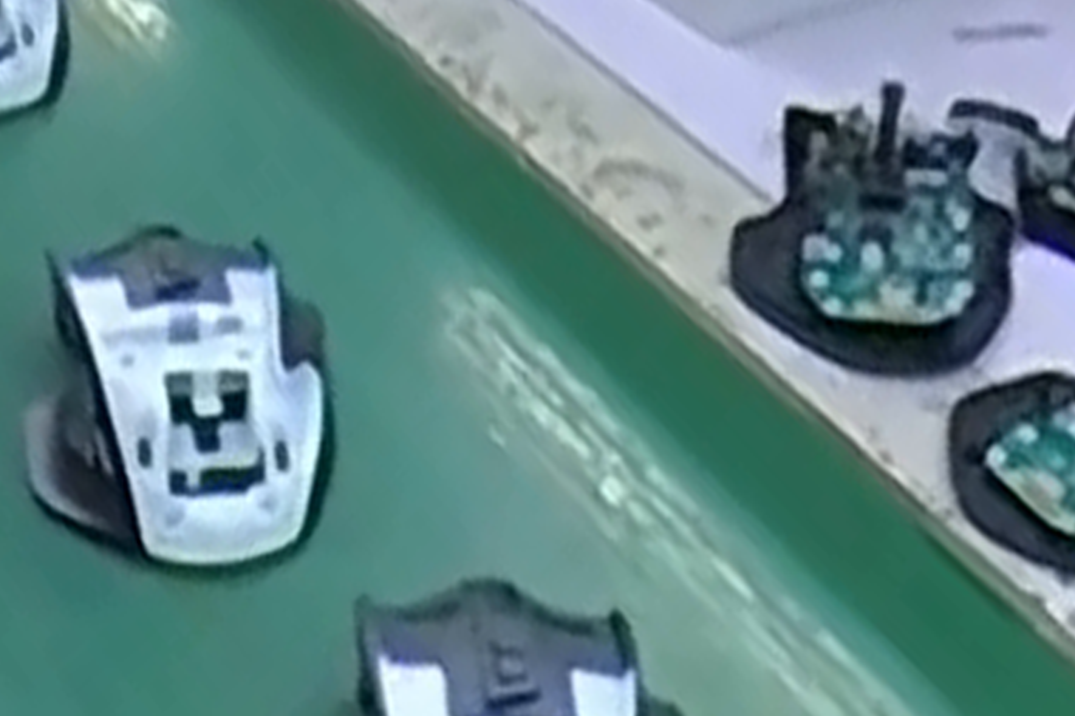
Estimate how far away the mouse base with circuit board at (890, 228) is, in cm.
62.6
